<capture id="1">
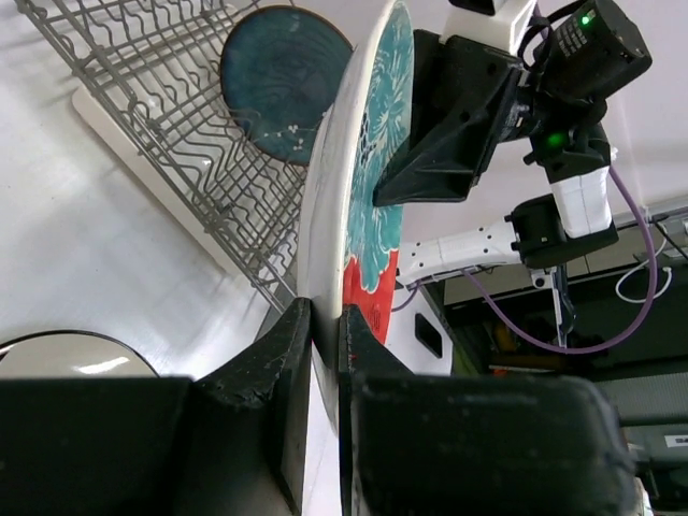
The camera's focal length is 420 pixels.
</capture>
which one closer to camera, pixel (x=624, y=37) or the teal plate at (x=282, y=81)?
Pixel (x=624, y=37).
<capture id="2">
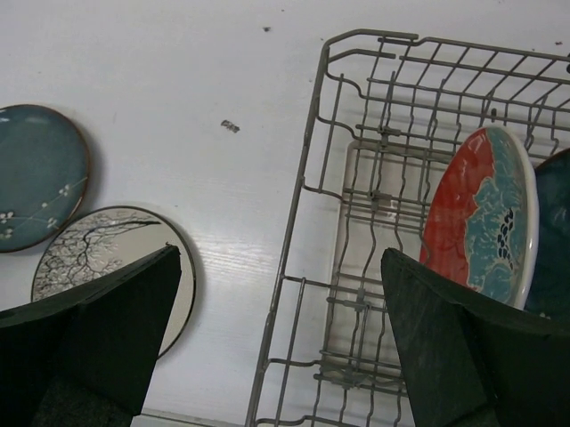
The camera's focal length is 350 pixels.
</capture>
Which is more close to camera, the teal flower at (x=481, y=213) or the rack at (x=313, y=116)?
The teal flower.
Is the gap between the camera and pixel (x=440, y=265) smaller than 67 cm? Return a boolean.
True
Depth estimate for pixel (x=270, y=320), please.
About 31.7 cm.
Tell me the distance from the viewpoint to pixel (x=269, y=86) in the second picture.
About 51.5 cm.
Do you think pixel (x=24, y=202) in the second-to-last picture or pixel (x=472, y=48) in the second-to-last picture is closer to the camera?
Pixel (x=472, y=48) in the second-to-last picture.
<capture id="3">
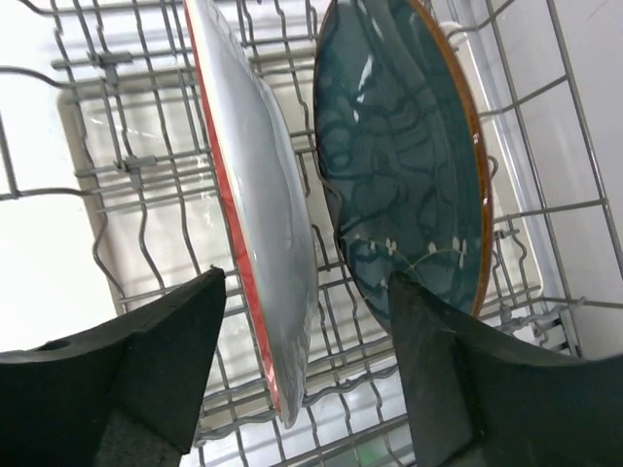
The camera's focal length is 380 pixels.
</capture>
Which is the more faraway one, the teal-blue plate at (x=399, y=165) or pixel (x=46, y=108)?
Pixel (x=46, y=108).
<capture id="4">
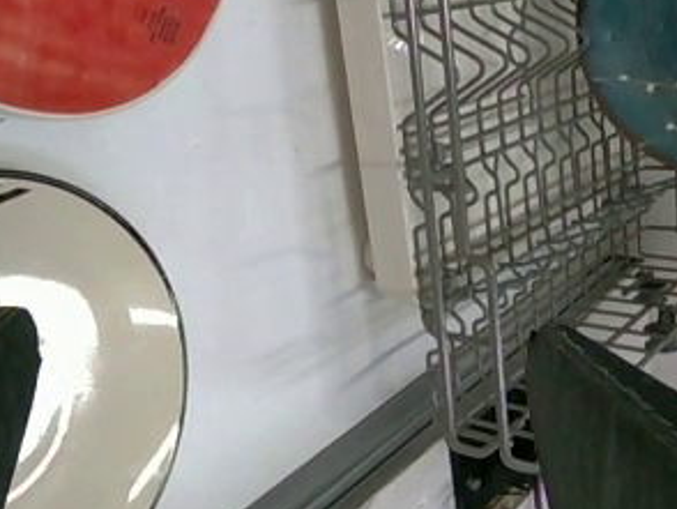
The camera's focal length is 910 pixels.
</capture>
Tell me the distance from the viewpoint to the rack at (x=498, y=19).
About 62.9 cm.
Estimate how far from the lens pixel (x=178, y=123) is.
About 47.5 cm.
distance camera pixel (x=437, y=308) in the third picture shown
About 10.2 cm.
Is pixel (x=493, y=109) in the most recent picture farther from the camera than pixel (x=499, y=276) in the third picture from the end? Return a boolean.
True
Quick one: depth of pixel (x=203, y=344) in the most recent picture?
About 50.4 cm.
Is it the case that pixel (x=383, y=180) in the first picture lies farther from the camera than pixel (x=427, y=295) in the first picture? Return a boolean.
False
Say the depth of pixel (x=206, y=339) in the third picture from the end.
About 44.4 cm.
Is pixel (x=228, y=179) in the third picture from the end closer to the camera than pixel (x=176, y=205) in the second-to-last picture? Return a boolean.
False
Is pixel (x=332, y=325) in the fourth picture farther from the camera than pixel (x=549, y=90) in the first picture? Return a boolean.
True
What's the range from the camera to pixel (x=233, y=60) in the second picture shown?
About 52.7 cm.
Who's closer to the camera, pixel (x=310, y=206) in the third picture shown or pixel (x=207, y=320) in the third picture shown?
Pixel (x=207, y=320) in the third picture shown.
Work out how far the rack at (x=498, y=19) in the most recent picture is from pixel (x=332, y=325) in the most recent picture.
About 24.2 cm.
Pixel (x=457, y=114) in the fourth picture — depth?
About 55.2 cm.
